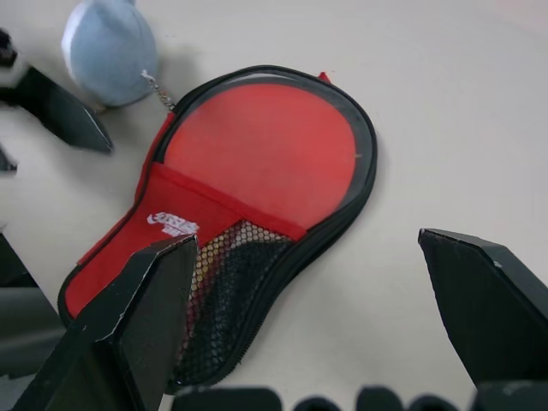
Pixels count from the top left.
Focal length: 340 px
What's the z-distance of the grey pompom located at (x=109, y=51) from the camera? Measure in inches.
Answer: The camera is 10.2 in from the grey pompom located at (x=109, y=51).
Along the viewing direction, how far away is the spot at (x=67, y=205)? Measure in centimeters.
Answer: Approximately 24.6 cm.
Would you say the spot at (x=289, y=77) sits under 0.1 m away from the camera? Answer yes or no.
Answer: No
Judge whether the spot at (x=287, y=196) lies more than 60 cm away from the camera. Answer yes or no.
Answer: No
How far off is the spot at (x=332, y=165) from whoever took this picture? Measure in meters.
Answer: Somewhere near 0.255 m.
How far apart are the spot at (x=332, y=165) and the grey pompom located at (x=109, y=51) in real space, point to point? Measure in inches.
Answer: Approximately 7.6 in.
